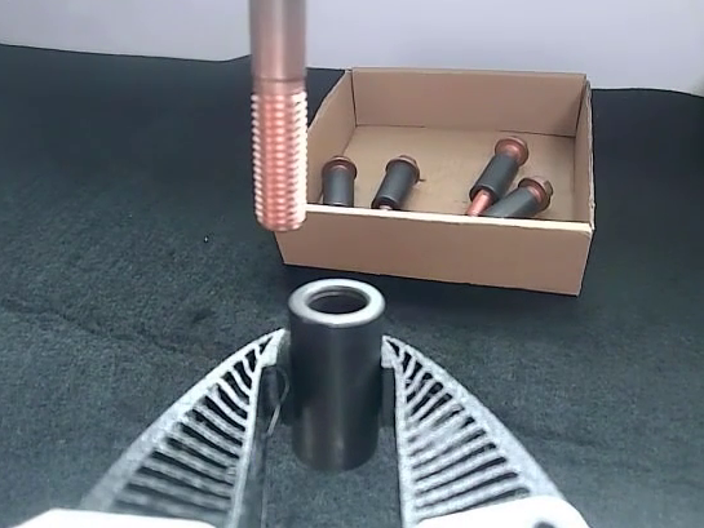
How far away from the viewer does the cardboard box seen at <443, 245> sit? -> The depth is 27.7 cm.
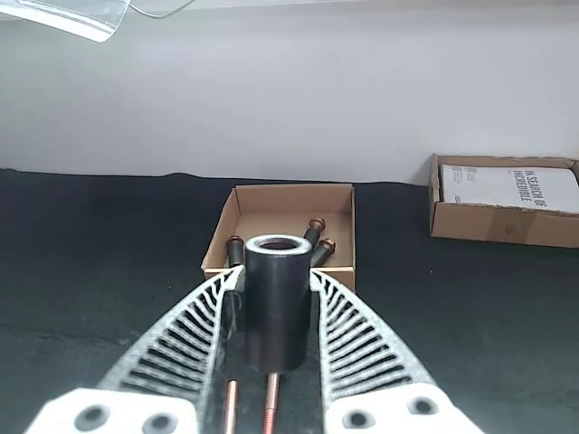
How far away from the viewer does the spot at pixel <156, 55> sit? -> The depth is 55.2 cm.
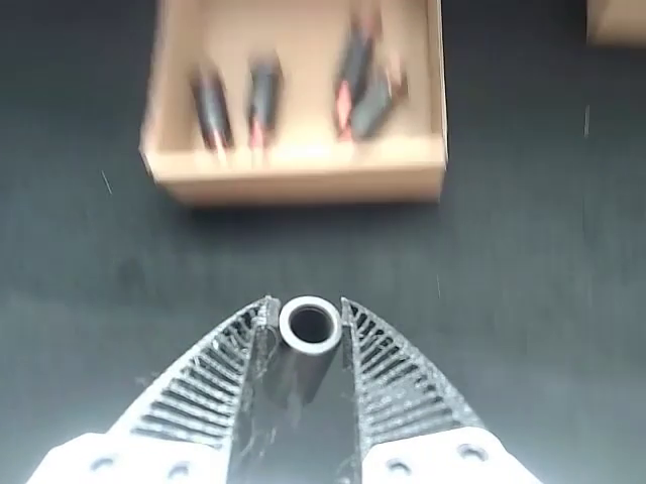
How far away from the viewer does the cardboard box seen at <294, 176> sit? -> The depth is 24.2 cm.
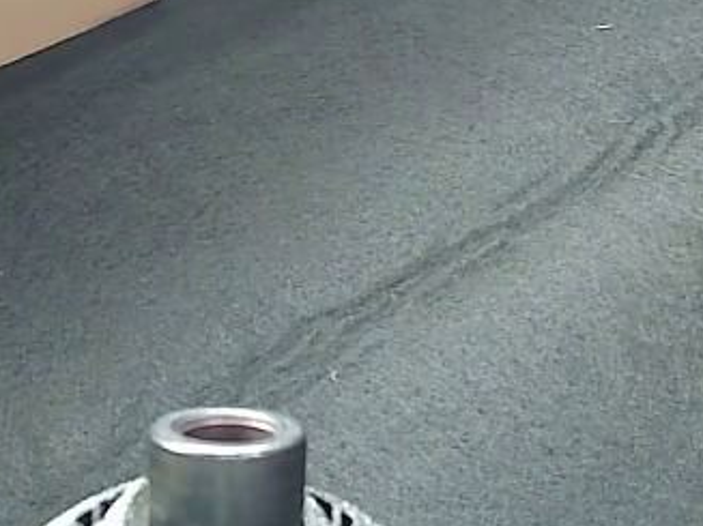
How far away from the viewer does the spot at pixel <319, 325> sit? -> The depth is 26.2 cm.
